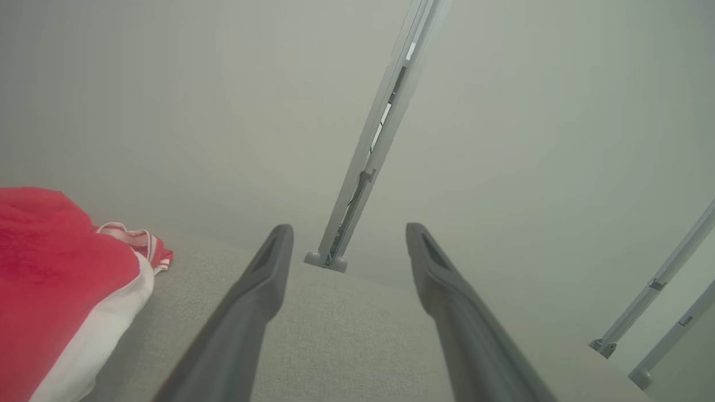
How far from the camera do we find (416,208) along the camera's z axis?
0.718 meters

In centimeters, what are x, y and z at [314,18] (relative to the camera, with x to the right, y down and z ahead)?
(-8.3, -35.4, 55.4)

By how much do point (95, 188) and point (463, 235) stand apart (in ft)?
2.960

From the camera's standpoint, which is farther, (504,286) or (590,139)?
(504,286)

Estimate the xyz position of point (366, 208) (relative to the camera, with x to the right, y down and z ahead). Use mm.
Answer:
(22, 19, 709)

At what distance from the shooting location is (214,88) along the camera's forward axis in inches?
22.73

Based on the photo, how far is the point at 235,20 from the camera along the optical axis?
1.774 ft

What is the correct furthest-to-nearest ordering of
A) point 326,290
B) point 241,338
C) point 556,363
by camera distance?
point 556,363, point 326,290, point 241,338

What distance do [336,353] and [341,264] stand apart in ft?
1.526

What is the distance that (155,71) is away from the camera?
555 mm

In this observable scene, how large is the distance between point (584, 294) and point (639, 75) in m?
0.628

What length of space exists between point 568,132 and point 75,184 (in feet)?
3.828

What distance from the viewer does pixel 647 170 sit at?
2.378 ft

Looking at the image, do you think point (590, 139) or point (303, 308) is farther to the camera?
point (590, 139)

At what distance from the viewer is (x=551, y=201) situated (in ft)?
2.426

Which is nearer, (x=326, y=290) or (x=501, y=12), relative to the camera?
(x=326, y=290)

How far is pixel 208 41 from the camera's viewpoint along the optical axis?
1.797 ft

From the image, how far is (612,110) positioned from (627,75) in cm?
8.0

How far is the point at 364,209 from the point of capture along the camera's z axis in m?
0.711

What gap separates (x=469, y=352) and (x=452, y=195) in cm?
69.2

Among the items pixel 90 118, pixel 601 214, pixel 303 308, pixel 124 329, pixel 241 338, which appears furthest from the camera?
pixel 601 214

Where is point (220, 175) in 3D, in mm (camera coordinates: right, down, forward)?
(-311, -57, 639)

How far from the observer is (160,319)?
252 millimetres
